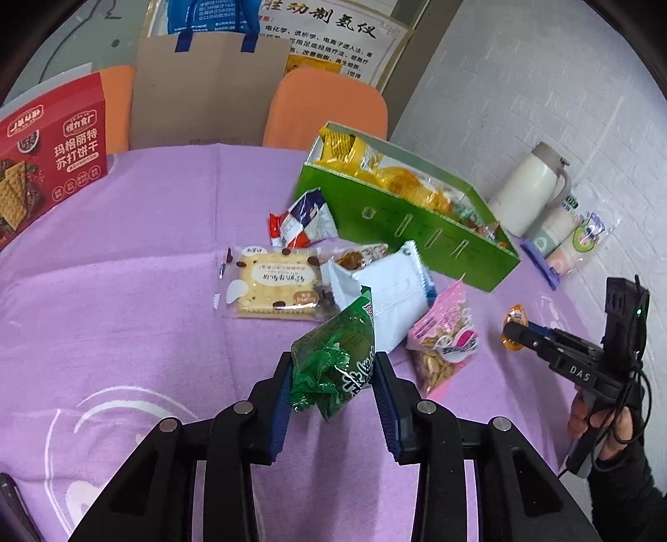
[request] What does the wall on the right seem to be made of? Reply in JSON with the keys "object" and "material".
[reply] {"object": "wall", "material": "painted brick"}
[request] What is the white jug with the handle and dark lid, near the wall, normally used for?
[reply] It is normally used for holding and pouring drinks or hot water.
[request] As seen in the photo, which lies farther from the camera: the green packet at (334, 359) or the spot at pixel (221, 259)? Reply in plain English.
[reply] the spot at pixel (221, 259)
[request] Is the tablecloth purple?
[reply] Yes, it's light purple.
